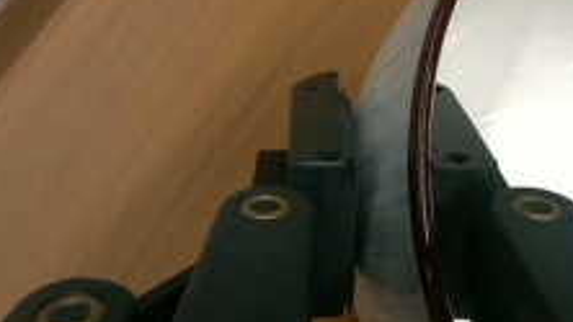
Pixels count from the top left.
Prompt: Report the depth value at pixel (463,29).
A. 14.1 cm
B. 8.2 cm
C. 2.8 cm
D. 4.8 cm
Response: A

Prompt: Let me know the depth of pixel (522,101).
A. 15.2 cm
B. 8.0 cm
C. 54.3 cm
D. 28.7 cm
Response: A

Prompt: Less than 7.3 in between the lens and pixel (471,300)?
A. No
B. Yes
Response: B

